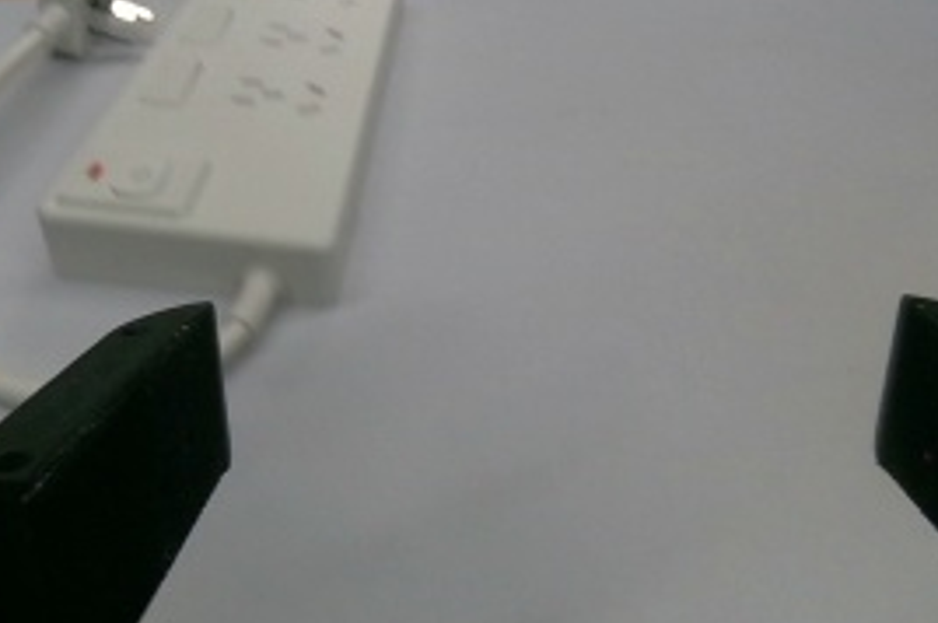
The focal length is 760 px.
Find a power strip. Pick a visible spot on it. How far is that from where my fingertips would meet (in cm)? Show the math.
Where the fingertips would meet: at (534, 341), depth: about 11.4 cm
Power strip: at (204, 194), depth: about 23.1 cm
Forward = object depth - fingertip depth = 23.1 - 11.4 = 11.7 cm
Right of the fingertips: about -9.0 cm
Down from the fingertips: about -3.7 cm
Straight-line distance = sqrt(forward^2 + right^2 + down^2) = sqrt(11.7^2 + (-9.0)^2 + (-3.7)^2) = 15.2 cm
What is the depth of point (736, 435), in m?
0.222
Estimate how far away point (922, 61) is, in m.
0.423
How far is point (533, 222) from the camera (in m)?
0.280
